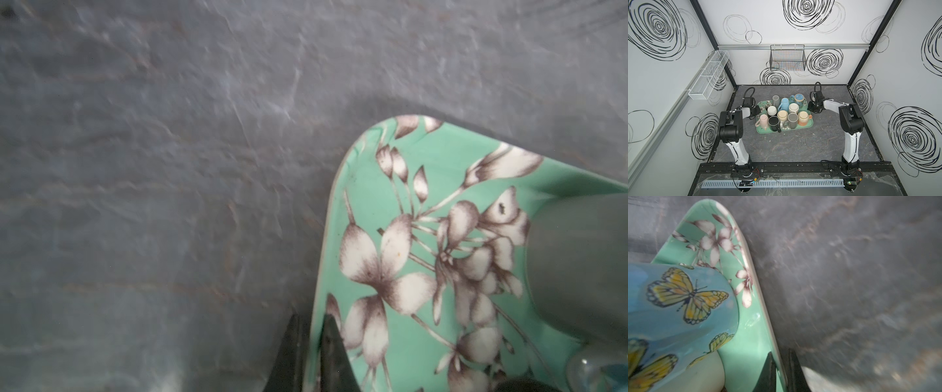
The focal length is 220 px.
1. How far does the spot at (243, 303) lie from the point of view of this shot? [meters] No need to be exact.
About 0.09 m.
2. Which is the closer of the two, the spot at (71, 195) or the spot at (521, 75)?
The spot at (71, 195).
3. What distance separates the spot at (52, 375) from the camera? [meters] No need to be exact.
It's about 0.07 m away.
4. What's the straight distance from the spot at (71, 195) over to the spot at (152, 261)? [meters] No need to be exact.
They're about 0.03 m apart.
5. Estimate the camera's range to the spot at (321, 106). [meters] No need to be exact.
0.11 m from the camera.
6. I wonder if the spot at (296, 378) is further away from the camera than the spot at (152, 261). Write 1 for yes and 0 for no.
0
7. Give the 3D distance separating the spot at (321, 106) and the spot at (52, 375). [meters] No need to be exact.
About 0.14 m.
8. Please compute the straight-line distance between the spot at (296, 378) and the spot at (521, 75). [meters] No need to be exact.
Estimated: 0.21 m.
